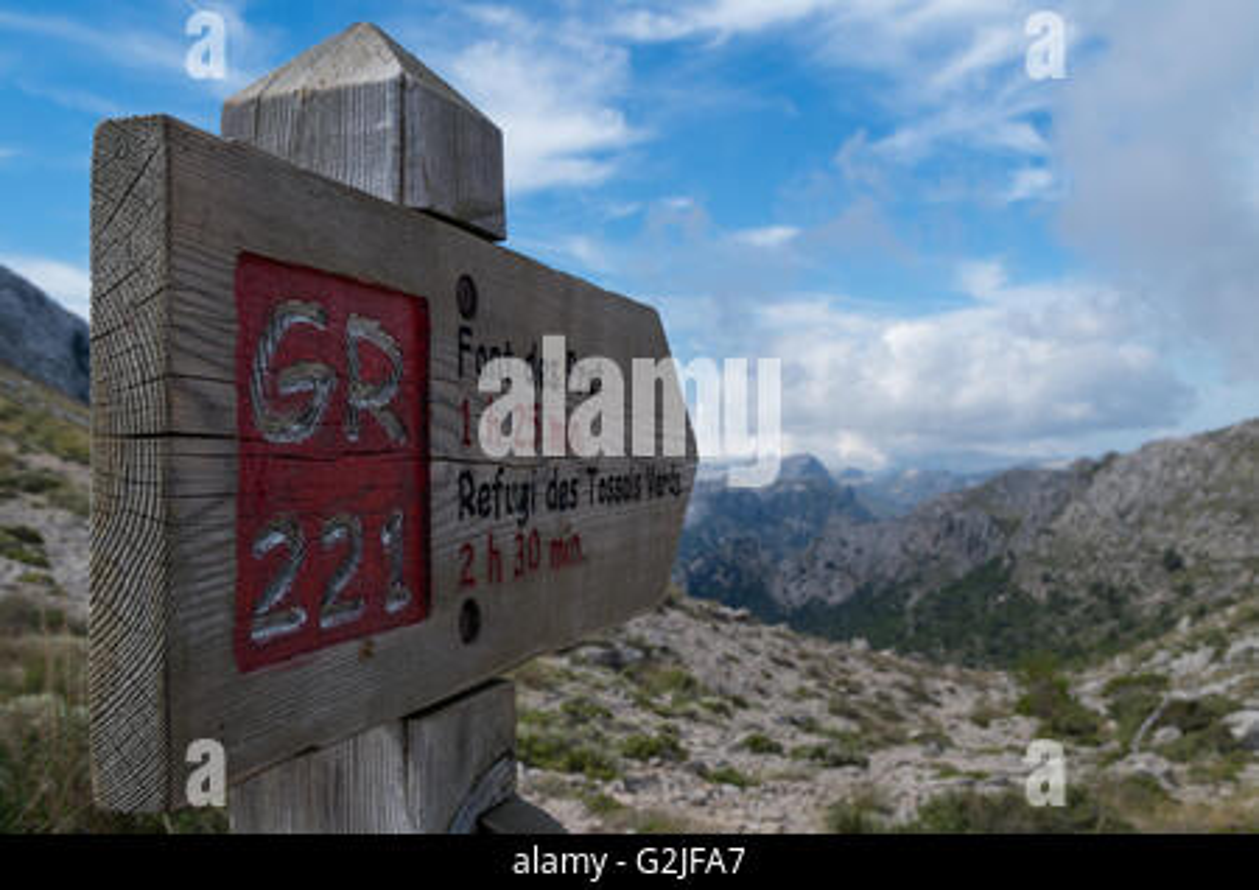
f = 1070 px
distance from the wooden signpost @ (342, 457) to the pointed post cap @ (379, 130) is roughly 15.9 cm
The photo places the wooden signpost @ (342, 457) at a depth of 38.9 cm.
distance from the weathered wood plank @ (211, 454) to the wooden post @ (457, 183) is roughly 19.8 cm
